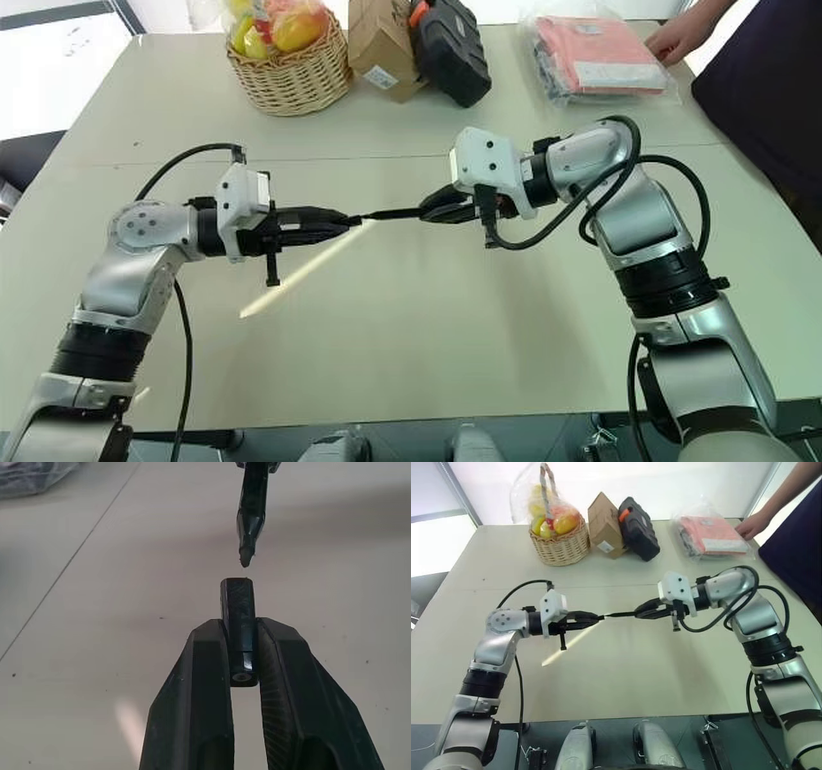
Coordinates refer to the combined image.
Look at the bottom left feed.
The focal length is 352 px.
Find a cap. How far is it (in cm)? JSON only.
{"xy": [238, 627], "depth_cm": 9.6}
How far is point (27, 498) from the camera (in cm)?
48.3
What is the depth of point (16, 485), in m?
0.47
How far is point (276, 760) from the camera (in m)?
0.07
